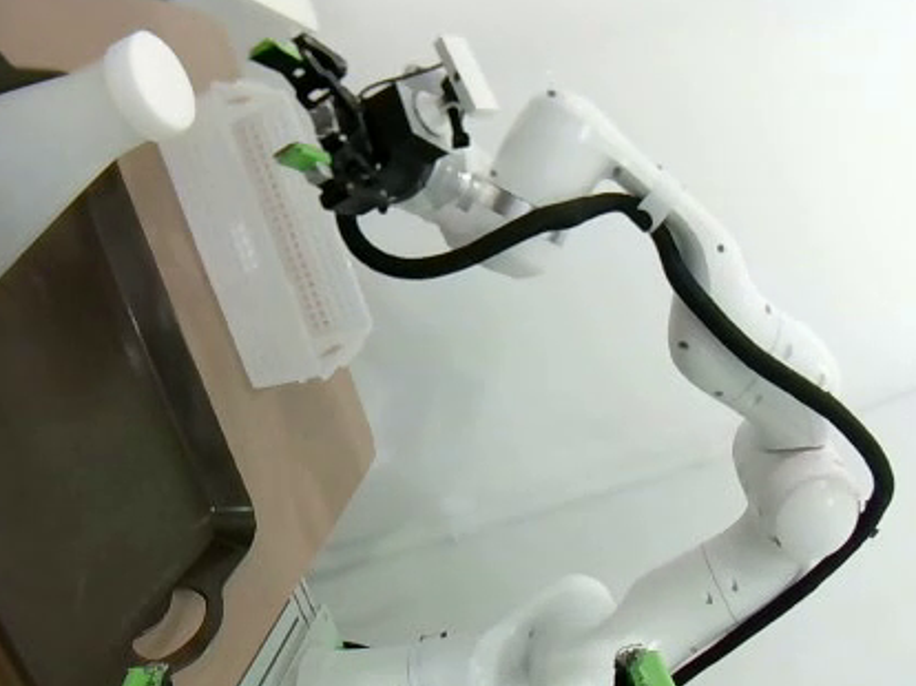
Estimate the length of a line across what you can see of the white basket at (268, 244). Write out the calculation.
Actual size ~ 28.1 cm
Edges: (216, 84), (323, 378)
Size in the image = sqrt((323 - 216)**2 + (378 - 84)**2) = 313 px
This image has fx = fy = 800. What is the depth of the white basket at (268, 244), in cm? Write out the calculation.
Distance from the camera = focal length * actual size / size in the image = 800 * 28.1 / 313 = 71.8 cm
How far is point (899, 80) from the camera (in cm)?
121.7
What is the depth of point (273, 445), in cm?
76.4
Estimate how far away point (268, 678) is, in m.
0.957
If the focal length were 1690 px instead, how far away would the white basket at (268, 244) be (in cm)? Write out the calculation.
Distance from the camera = focal length * actual size / size in the image = 1690 * 28.1 / 313 = 151.7 cm
